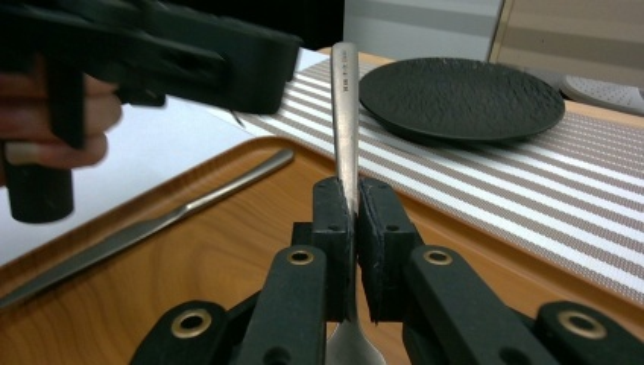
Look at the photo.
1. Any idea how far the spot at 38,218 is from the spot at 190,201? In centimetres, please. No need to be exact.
Approx. 9 centimetres.
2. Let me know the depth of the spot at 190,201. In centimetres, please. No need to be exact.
Approx. 25 centimetres.
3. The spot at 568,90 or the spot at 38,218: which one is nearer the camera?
The spot at 38,218.
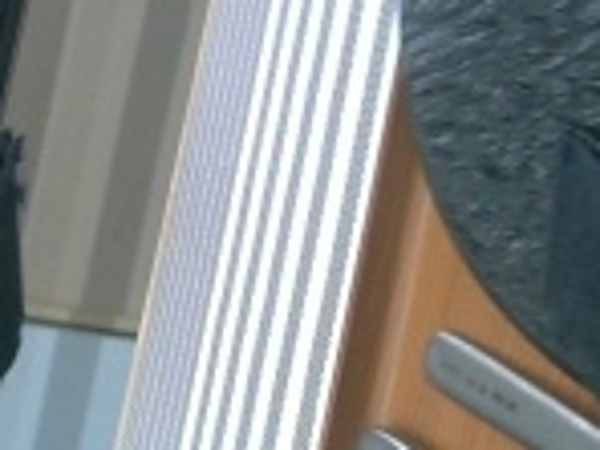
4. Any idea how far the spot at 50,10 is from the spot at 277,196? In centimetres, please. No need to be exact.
Approx. 119 centimetres.
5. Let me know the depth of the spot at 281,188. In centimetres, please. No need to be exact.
Approx. 32 centimetres.
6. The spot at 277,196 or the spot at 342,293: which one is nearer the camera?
The spot at 342,293.
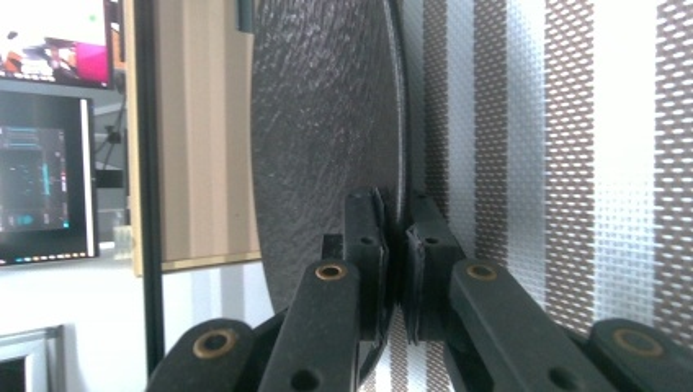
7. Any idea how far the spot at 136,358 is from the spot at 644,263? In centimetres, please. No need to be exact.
Approx. 128 centimetres.
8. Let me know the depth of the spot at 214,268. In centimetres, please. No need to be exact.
Approx. 116 centimetres.
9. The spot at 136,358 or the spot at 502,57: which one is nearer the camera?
The spot at 502,57.
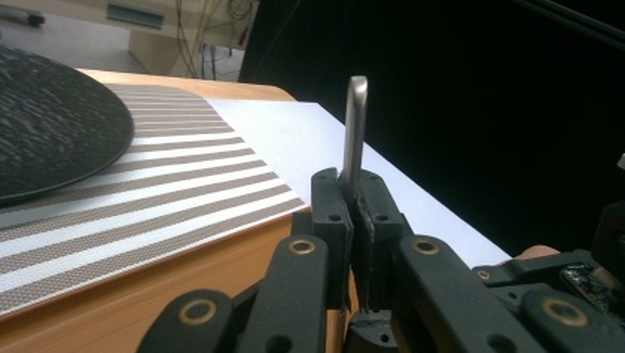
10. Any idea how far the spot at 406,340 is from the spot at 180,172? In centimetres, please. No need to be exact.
Approx. 27 centimetres.
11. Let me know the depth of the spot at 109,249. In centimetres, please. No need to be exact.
Approx. 21 centimetres.
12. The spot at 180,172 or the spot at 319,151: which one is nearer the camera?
The spot at 180,172.
